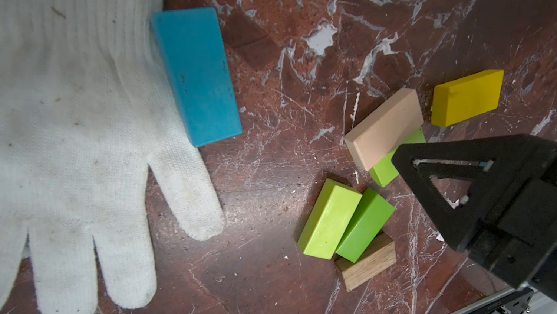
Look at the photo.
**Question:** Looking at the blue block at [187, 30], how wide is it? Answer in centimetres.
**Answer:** Approx. 3.0 centimetres.

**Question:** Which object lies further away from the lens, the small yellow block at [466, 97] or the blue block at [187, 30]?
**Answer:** The small yellow block.

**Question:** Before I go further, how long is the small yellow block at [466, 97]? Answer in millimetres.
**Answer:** Approx. 63 millimetres.

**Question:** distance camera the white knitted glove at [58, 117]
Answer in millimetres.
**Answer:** Approx. 123 millimetres.

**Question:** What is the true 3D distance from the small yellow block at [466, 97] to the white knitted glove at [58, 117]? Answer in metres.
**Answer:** Approx. 0.274 metres.

